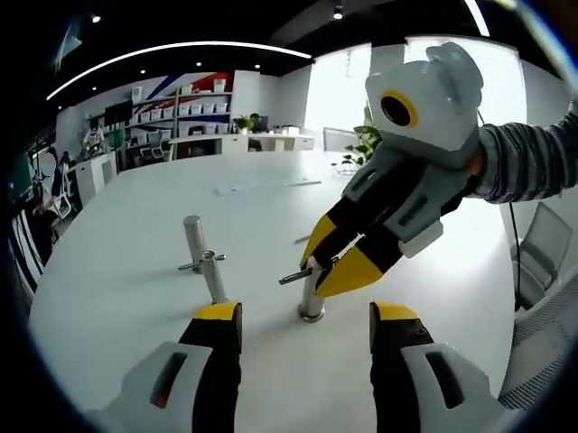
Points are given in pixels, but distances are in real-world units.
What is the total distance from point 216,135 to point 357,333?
3.34 meters

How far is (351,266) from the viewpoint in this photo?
119 mm

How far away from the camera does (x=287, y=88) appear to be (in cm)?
433.9

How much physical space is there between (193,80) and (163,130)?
1.60 meters

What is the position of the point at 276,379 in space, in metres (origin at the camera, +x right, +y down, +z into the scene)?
(-0.018, 0.118, 0.105)

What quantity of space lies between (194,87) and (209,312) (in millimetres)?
5682

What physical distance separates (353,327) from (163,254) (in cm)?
24.4

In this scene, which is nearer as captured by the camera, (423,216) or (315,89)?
(423,216)

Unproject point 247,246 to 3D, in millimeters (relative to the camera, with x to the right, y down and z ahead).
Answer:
(-72, 35, 249)

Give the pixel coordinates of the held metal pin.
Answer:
[312,298]

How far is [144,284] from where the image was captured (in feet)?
0.51

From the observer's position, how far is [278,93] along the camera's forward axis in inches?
185.40

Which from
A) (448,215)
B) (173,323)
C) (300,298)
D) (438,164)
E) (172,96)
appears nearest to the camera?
(438,164)

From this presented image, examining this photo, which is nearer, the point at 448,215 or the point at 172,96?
the point at 448,215

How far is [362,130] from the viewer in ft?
2.26

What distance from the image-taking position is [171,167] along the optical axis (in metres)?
0.64

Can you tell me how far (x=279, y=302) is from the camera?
175mm

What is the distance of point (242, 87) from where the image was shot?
13.514ft

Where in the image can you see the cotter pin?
(293, 275)
